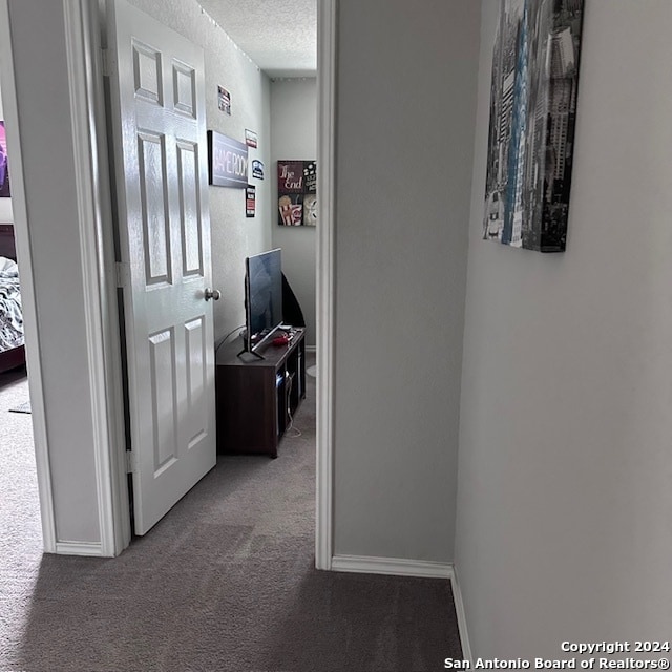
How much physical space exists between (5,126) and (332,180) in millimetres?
1171

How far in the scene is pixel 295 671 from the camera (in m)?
1.82

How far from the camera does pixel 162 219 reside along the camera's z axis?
2598mm

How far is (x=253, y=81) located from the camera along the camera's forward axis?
478cm

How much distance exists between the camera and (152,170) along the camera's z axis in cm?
251

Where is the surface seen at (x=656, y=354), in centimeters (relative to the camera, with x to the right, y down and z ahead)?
(32, 2, 62)

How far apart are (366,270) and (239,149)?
93.6 inches

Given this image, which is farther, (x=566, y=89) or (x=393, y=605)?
(x=393, y=605)

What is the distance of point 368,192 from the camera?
209 cm

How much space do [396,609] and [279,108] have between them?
453 centimetres

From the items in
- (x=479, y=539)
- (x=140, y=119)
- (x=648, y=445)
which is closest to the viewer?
(x=648, y=445)

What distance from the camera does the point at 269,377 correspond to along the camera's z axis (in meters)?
3.33

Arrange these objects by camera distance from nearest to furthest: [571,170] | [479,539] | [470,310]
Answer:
1. [571,170]
2. [479,539]
3. [470,310]

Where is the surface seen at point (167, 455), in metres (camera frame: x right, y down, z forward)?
(-0.75, 0.53, 2.73)

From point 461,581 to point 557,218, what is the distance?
1494mm

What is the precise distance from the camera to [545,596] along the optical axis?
3.31 feet

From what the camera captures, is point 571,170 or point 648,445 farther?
point 571,170

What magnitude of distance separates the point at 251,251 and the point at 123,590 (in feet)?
9.88

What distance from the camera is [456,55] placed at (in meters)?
1.98

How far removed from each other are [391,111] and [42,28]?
122 centimetres

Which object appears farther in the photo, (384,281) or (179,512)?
(179,512)

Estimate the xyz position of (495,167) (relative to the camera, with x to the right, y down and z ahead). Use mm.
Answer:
(380, -402, 1465)

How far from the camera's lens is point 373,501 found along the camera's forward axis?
2.28 meters
